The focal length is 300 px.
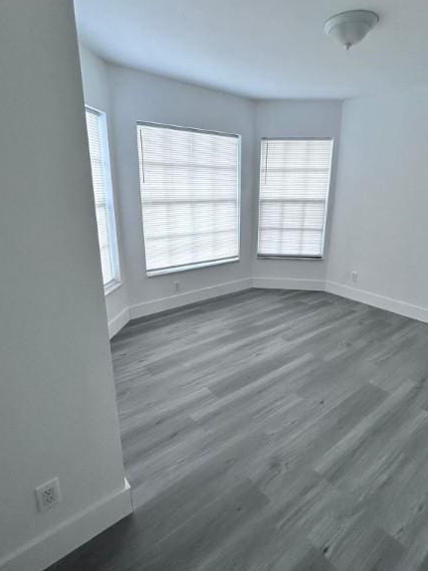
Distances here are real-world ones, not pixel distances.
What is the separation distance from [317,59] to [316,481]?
3039 millimetres

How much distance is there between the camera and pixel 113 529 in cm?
140

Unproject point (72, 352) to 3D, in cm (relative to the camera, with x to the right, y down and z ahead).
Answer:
(-52, 24, 115)

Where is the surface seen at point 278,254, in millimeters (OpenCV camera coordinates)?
(971, -481, 4358)

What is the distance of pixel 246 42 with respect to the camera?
84.4 inches

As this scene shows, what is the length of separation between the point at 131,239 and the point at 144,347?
3.91ft

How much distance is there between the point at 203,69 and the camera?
2.73 metres

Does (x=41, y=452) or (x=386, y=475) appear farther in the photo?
(x=386, y=475)

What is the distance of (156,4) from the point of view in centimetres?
174

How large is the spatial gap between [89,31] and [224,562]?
3214 mm

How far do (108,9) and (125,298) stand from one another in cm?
248

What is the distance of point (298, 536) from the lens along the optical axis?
52.1 inches

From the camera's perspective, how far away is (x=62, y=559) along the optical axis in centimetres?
130

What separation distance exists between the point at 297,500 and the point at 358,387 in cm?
106

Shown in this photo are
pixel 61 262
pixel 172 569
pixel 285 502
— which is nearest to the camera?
pixel 61 262

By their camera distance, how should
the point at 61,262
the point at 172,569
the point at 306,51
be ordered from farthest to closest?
the point at 306,51
the point at 172,569
the point at 61,262

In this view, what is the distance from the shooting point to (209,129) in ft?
11.5

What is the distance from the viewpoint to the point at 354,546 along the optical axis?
4.18 ft

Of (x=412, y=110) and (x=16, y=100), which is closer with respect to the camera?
(x=16, y=100)

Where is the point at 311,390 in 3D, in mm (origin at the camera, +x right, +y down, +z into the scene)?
(734, 776, 2219)

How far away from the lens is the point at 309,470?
1.62 metres

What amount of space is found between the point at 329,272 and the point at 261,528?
3.48 m

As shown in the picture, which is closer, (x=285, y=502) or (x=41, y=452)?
(x=41, y=452)
